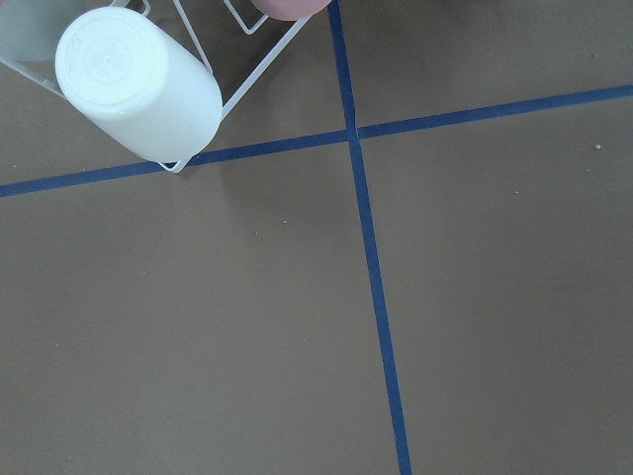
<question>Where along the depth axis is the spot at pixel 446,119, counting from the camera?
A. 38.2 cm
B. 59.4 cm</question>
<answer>A. 38.2 cm</answer>
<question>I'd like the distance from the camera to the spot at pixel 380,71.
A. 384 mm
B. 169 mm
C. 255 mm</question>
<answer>A. 384 mm</answer>
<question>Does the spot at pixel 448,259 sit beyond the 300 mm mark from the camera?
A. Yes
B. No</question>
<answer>A. Yes</answer>
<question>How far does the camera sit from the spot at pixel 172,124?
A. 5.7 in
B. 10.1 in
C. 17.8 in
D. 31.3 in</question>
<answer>B. 10.1 in</answer>
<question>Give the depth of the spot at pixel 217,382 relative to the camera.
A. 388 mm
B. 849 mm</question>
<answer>A. 388 mm</answer>
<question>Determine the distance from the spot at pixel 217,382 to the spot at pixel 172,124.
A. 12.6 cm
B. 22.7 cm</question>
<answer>B. 22.7 cm</answer>
